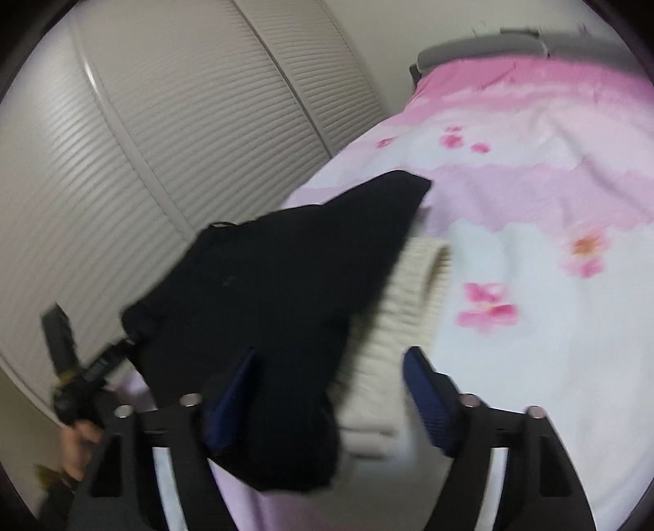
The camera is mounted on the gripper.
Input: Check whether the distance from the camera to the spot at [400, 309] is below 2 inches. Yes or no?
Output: No.
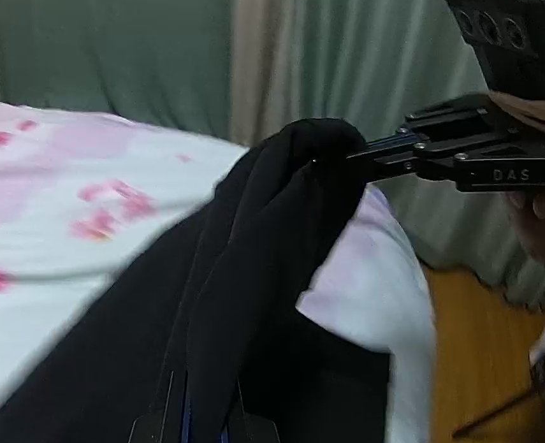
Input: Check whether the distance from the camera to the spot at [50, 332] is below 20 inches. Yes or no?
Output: Yes.
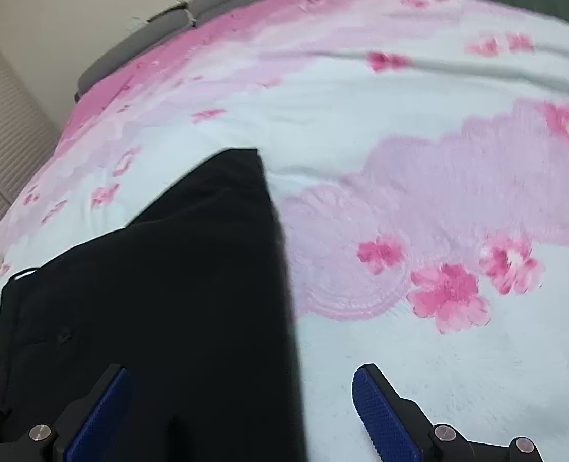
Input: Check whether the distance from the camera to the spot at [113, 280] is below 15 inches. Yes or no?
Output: Yes.
